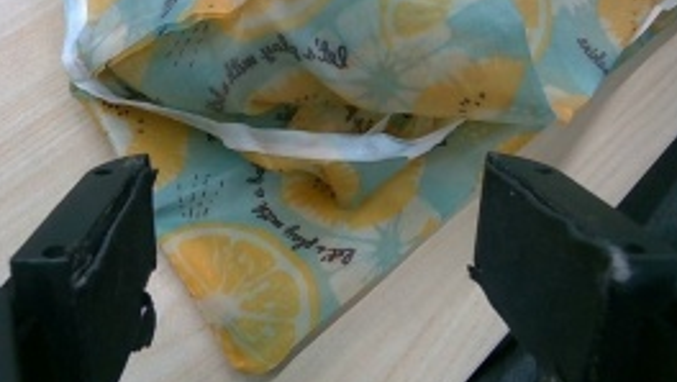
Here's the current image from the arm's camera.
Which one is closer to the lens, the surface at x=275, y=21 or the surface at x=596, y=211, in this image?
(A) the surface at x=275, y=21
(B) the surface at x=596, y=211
(B) the surface at x=596, y=211
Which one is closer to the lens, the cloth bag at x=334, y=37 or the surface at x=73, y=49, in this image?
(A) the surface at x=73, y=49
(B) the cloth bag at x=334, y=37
(B) the cloth bag at x=334, y=37
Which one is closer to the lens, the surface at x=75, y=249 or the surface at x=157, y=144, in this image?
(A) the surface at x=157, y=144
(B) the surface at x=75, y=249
(B) the surface at x=75, y=249
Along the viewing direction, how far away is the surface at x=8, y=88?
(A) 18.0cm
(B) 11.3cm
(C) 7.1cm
(A) 18.0cm
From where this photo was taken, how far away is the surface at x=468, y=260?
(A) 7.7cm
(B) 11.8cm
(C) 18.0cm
(C) 18.0cm
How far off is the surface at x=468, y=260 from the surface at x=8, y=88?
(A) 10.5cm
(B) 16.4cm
(B) 16.4cm
